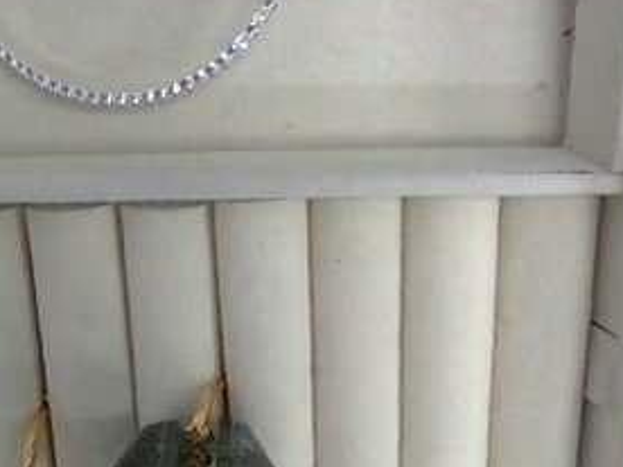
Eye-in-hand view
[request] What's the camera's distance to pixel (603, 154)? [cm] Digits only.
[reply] 13.6
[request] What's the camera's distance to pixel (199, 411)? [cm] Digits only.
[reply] 14.1
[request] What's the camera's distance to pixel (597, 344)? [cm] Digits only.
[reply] 14.5
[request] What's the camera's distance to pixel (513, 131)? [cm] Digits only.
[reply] 14.9
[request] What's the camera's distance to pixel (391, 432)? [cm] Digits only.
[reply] 14.7
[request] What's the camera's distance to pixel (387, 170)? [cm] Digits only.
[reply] 13.4
